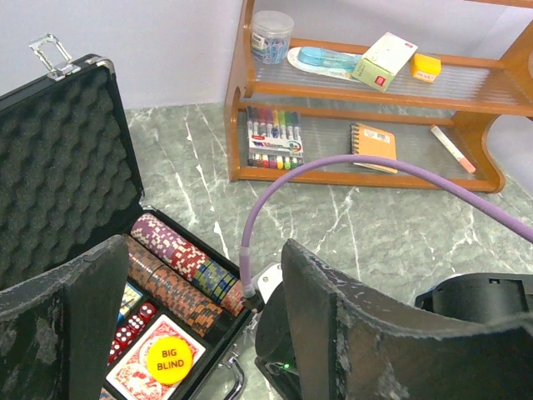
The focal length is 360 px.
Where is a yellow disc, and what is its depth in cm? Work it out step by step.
Pixel: (169, 357)
Edges: (154, 343), (186, 375)
Size in the image = sqrt((186 - 154)^2 + (375 - 343)^2) = 45 px
Actual size: about 4.8 cm
Depth = focal length * actual size / size in the image = 360 * 4.8 / 45 = 38.4 cm
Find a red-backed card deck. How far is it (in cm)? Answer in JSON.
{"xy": [130, 378], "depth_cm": 37.9}
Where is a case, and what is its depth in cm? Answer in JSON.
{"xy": [7, 189], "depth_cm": 34.0}
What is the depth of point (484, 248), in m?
0.578
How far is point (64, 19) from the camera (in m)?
0.523
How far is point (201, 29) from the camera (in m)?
0.590
